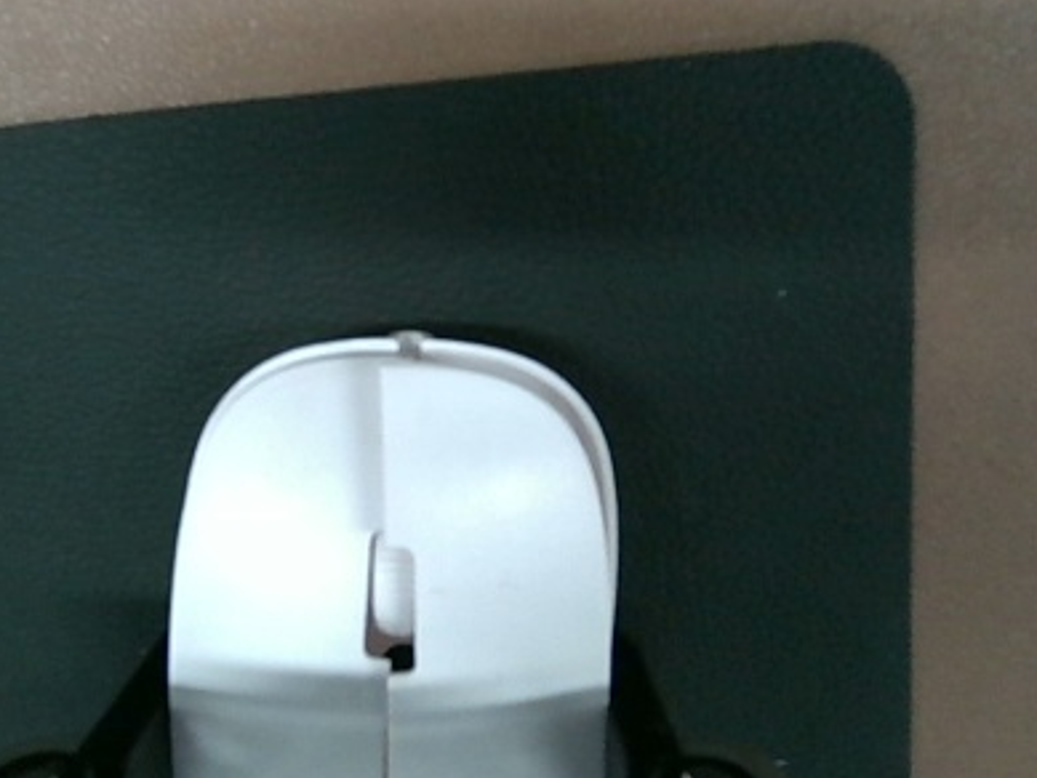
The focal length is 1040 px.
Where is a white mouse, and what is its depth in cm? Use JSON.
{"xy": [395, 555], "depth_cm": 13.6}
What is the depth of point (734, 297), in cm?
14.2
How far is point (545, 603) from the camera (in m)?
0.14
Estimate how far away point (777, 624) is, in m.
0.15
